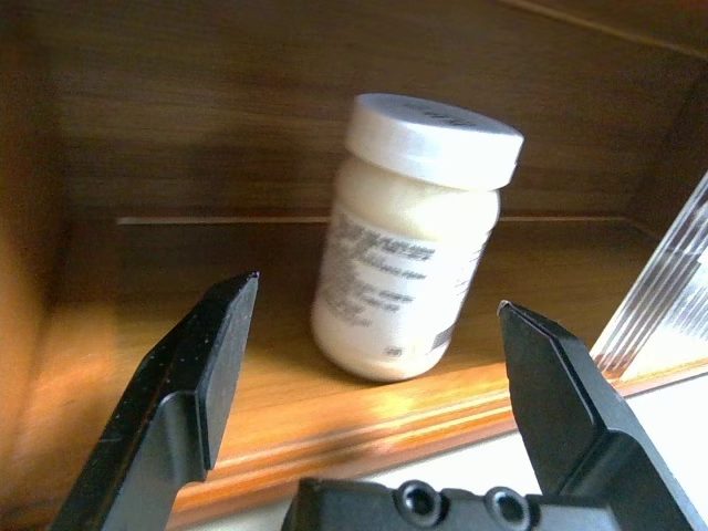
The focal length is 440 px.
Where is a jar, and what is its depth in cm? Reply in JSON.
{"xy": [428, 165], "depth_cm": 12.4}
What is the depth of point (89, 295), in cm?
17.4
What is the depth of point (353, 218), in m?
0.138
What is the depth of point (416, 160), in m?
0.124
